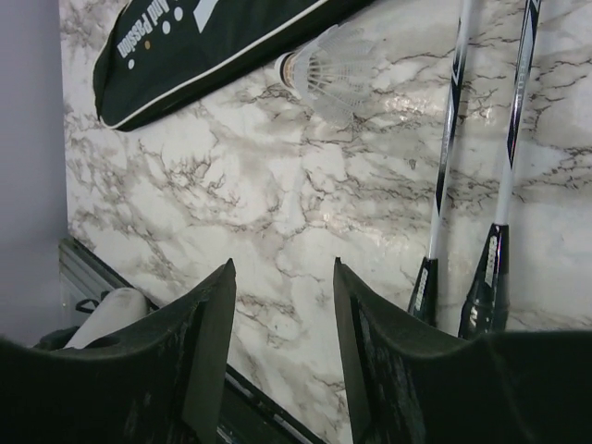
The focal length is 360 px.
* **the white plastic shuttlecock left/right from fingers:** right: 1.3 in
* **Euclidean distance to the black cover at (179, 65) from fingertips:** 12.2 in
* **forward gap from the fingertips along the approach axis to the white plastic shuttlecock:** 7.5 in
